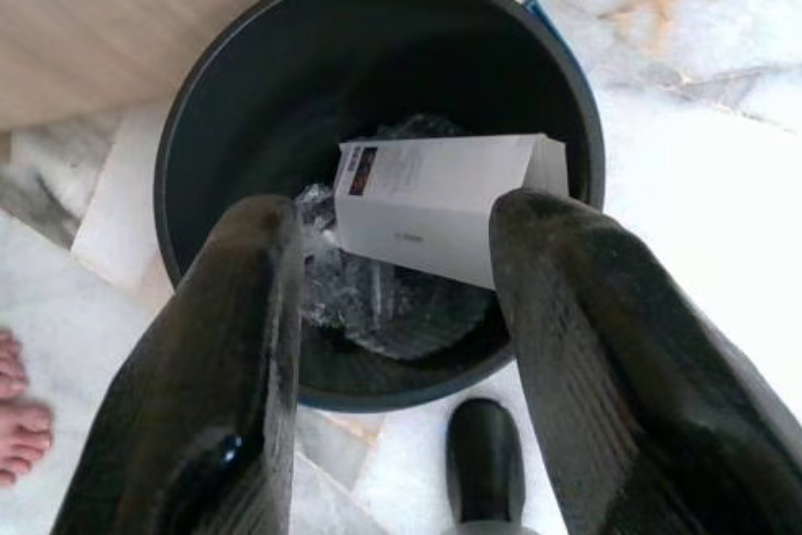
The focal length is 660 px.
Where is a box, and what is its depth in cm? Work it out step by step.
Position in the image: (414, 199)
Opposite edges: (448, 137), (454, 279)
Apparent size = √((454 - 448)² + (279 - 137)²) = 142 px
Physical size ≈ 11.5 cm
Depth = focal length × physical size / apparent size = 660 × 11.5 / 142 = 53.5 cm
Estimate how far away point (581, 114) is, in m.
0.394
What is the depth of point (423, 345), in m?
0.582
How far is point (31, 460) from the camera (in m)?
0.749
